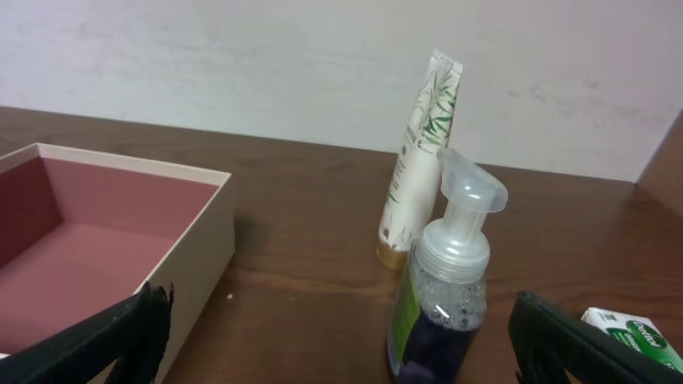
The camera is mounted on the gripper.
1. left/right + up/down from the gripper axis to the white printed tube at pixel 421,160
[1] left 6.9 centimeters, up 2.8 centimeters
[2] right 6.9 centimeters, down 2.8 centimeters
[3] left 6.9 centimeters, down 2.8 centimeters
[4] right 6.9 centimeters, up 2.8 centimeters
2
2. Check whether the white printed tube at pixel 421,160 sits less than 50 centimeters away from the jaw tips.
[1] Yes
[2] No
1
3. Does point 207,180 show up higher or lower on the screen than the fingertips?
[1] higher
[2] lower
1
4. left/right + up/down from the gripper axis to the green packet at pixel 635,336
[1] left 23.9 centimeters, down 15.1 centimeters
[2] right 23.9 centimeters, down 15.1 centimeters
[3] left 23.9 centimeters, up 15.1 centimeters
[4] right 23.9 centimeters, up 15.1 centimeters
2
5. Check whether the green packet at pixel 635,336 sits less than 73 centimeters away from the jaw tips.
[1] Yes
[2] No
1
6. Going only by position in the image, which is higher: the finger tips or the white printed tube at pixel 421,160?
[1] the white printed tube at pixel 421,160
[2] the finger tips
1
